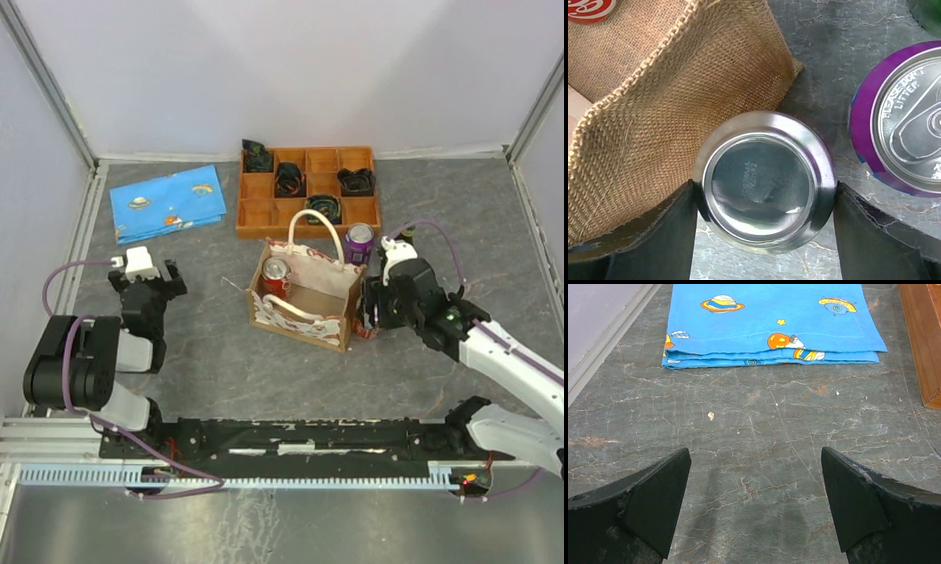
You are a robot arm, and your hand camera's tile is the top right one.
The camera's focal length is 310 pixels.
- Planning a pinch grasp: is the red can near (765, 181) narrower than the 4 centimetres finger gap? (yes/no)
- No
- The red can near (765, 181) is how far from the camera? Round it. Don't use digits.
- Thirteen centimetres
